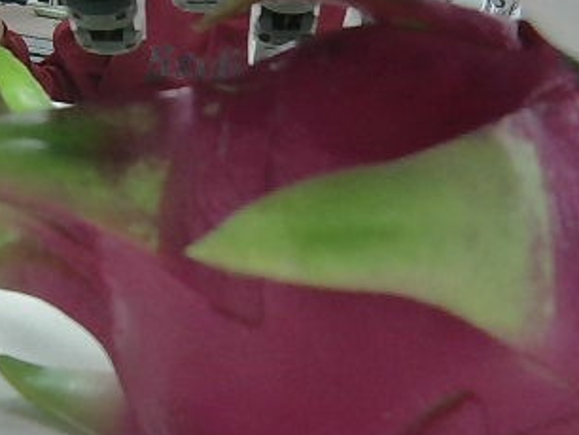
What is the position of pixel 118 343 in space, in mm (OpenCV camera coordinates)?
(-31, 23, 156)

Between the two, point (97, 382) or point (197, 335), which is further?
point (97, 382)

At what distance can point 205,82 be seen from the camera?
6.00 inches

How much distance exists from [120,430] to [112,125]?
7.8cm

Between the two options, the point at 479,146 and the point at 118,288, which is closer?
the point at 479,146

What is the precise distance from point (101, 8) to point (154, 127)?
33 mm

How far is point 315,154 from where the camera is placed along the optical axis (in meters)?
0.13

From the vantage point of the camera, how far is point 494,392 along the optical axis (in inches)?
5.06

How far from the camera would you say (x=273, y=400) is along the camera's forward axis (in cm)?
13.6

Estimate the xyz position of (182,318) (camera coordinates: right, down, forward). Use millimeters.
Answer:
(-17, 16, 137)

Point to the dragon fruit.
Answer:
(392, 299)

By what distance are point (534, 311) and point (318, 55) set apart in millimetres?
54

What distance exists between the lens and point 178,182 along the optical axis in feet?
0.45

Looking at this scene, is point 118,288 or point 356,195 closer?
point 356,195

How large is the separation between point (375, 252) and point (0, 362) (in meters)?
0.13

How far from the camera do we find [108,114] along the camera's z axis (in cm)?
14.5

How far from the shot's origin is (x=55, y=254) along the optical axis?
0.17 metres

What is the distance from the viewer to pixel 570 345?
0.12 metres
